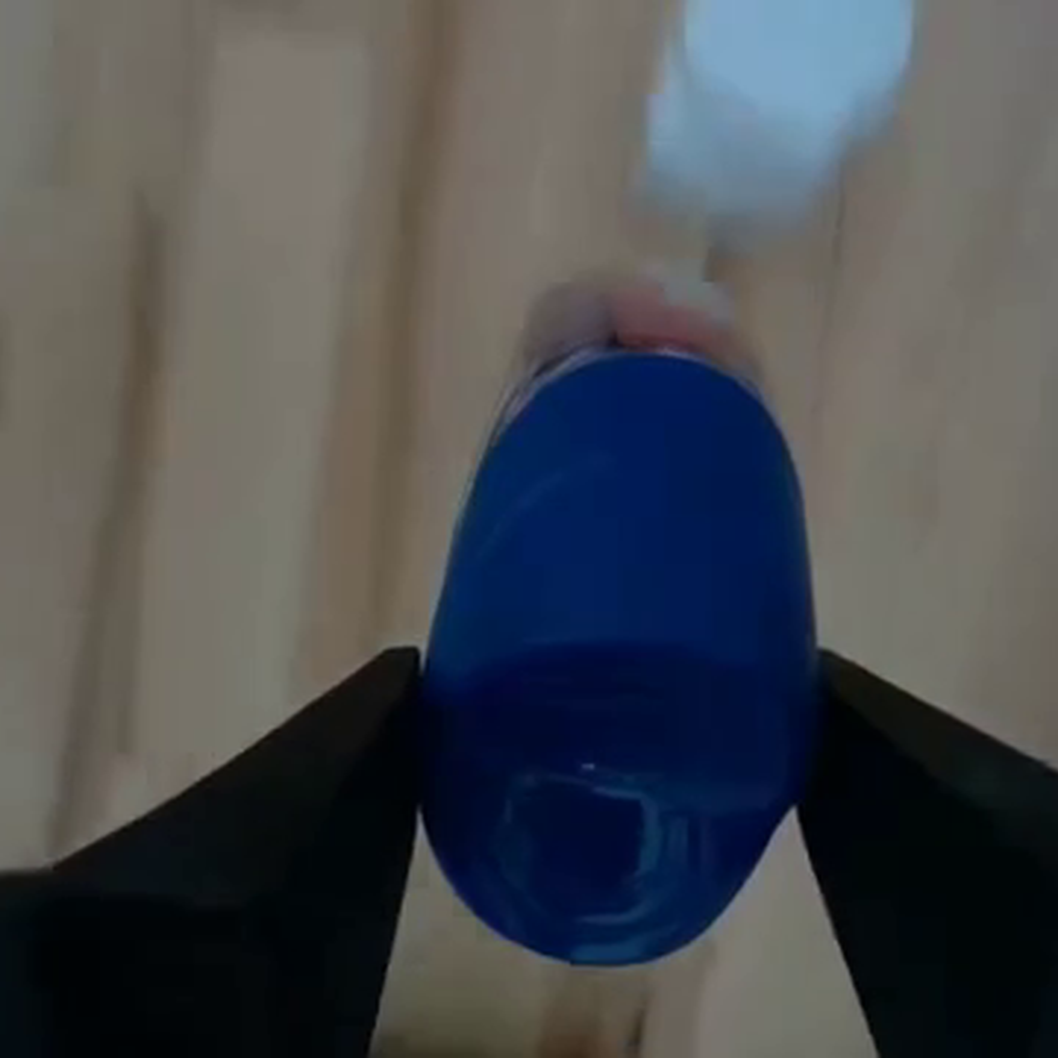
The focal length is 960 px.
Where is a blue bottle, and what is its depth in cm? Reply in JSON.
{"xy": [609, 589], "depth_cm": 8.7}
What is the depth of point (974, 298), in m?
0.24
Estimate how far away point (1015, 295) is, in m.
0.24
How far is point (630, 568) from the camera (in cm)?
8.8
